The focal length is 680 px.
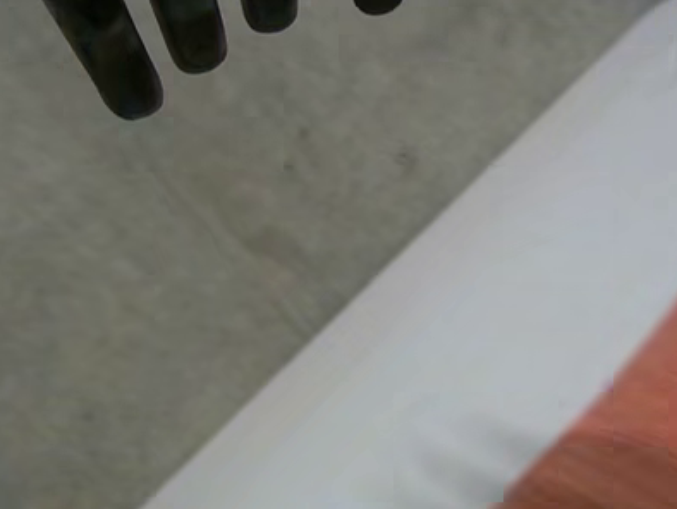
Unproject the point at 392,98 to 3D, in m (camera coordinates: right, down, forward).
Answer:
(0.062, -0.175, 0.758)

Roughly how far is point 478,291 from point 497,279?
0.057 ft

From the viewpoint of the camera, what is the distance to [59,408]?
64.1cm

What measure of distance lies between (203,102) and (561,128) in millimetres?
374

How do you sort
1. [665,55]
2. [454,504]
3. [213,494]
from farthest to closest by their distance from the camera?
[665,55]
[213,494]
[454,504]

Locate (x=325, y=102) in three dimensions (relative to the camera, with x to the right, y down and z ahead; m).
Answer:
(-0.013, -0.164, 0.733)

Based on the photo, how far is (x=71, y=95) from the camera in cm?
65.2

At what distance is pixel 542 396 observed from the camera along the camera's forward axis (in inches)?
12.88

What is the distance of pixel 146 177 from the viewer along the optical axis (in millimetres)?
672

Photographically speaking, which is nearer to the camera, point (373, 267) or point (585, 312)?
point (585, 312)

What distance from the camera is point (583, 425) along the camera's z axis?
0.942 feet

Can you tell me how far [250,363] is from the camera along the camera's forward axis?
69.9cm

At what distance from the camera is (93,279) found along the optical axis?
0.654m

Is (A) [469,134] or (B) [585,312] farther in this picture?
(A) [469,134]

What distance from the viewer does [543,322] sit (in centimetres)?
38.5

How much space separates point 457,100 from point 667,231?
1.481 feet

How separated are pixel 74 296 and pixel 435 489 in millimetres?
441

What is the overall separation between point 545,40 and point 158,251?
532 millimetres

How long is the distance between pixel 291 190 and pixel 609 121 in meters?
0.324

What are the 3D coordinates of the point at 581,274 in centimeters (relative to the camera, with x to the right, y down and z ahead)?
(14.9, 1.2, 40.2)

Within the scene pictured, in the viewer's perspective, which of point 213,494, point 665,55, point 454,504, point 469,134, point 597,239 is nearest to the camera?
point 454,504

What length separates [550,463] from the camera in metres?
0.282

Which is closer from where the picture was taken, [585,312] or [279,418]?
[585,312]
